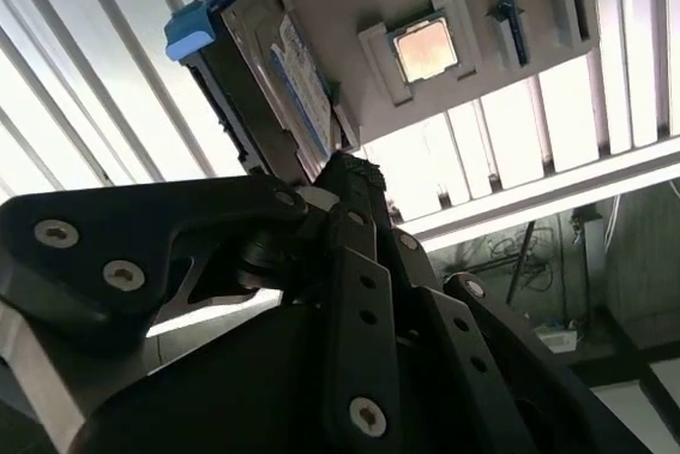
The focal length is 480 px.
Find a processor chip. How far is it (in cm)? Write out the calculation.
Position in the image: (425, 49)
Opposite edges: (398, 58), (451, 41)
Span in the image = √((451 − 398)² + (58 − 41)²) = 56 px
True span ≈ 3.4 cm
Distance from the camera = focal length × true span ÷ span in the image = 480 × 3.4 ÷ 56 = 29.1 cm
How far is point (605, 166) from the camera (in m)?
0.353
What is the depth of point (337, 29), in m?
0.296
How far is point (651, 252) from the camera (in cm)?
140.1
